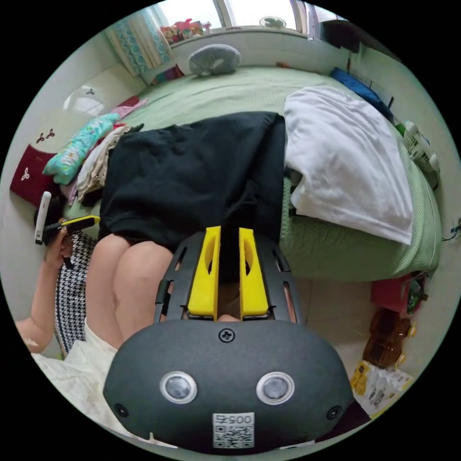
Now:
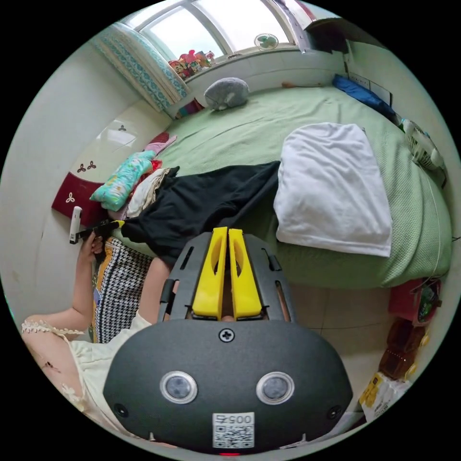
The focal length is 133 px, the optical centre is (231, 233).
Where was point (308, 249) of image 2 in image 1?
[330, 229]
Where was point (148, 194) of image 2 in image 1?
[99, 156]
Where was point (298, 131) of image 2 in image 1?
[308, 89]
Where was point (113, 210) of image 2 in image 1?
[63, 183]
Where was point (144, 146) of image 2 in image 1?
[109, 110]
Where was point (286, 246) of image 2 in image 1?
[303, 225]
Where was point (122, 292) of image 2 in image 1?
[76, 287]
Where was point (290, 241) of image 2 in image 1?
[316, 213]
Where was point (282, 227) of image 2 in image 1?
[310, 189]
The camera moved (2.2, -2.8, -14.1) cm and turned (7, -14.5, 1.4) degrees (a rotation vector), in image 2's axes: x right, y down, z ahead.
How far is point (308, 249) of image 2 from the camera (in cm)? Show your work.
Match in image 1: (330, 229)
Lens distortion: too large to triangulate
Depth by eye ~ 27.4 cm
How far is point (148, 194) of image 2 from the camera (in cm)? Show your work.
Match in image 1: (99, 156)
Lens distortion: too large to triangulate
Depth by eye ~ 54.3 cm
